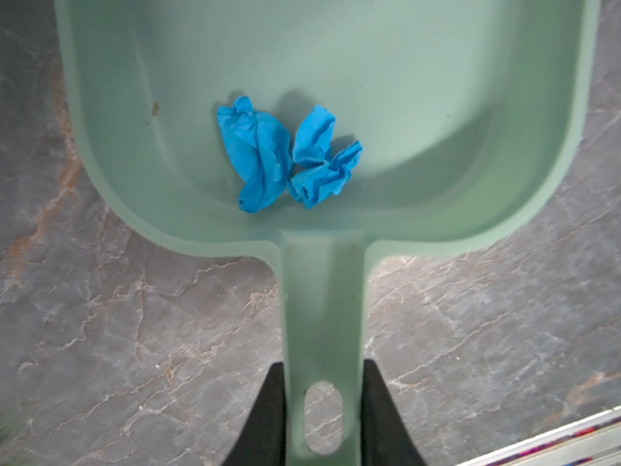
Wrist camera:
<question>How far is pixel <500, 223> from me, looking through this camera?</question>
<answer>7.3 centimetres</answer>
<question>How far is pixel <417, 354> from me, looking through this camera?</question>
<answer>14.3 centimetres</answer>
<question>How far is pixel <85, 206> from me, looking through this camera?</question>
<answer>11.5 centimetres</answer>
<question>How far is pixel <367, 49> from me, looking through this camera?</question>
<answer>9.5 centimetres</answer>
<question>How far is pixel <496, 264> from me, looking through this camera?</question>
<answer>12.3 centimetres</answer>
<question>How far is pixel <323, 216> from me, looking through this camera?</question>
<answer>10.3 centimetres</answer>
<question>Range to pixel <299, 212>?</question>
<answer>10.6 centimetres</answer>
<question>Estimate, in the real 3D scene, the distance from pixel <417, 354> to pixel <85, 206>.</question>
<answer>17.4 centimetres</answer>
